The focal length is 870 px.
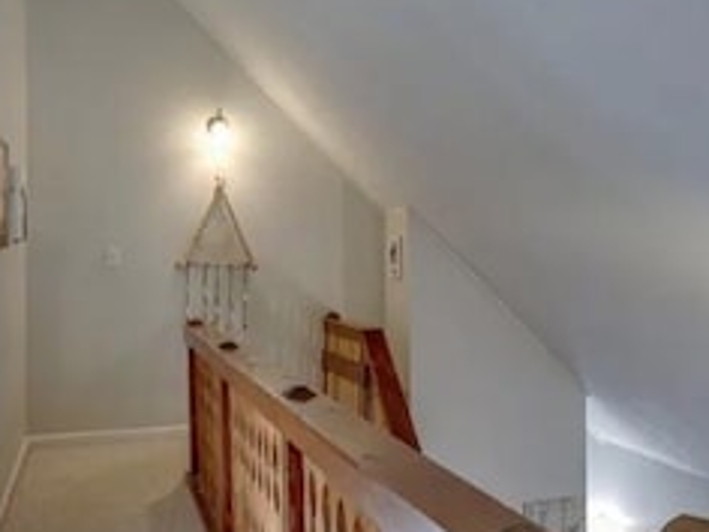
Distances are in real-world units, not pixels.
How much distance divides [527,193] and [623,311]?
2.40 ft

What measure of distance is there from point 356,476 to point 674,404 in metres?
3.20

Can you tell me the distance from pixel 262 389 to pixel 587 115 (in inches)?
51.2

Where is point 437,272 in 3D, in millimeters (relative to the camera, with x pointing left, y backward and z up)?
(-523, -5318, -39)

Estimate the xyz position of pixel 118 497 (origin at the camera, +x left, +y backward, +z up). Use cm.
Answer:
(115, -437, -115)

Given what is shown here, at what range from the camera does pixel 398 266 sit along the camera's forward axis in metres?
5.50

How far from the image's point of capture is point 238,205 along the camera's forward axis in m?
6.16

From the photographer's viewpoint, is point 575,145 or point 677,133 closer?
point 677,133

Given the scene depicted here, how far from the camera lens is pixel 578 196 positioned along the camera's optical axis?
323 centimetres

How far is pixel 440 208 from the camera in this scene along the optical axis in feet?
15.6

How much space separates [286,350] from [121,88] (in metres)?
2.13

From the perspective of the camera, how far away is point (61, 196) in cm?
580

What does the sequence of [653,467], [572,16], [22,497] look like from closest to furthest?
[572,16], [22,497], [653,467]

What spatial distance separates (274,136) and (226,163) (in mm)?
406

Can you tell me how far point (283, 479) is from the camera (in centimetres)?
233

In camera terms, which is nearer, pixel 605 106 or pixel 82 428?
pixel 605 106

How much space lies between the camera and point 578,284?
3965 millimetres

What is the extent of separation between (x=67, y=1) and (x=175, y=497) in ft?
11.2

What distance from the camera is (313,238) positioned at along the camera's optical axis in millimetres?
6344

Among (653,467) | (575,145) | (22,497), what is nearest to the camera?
(575,145)

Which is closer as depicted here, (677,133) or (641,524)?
(677,133)

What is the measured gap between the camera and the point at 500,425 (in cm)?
529

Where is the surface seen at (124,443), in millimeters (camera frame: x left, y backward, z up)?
(1459, -5674, -1142)
